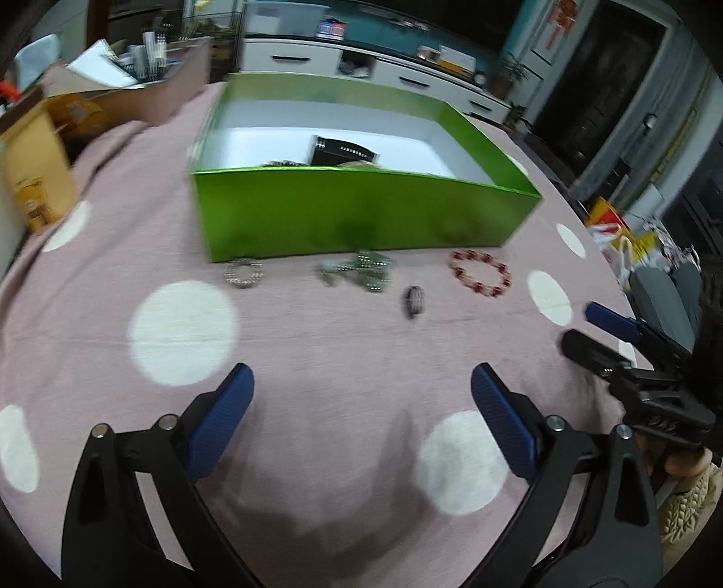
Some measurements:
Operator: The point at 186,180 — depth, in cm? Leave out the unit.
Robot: 20.4
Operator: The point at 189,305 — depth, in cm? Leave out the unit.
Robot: 14.9
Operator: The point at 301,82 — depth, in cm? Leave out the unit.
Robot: 24.2
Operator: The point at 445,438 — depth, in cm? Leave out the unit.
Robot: 14.5
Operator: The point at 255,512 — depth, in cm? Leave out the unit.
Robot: 9.7
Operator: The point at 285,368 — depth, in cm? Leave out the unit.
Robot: 14.7
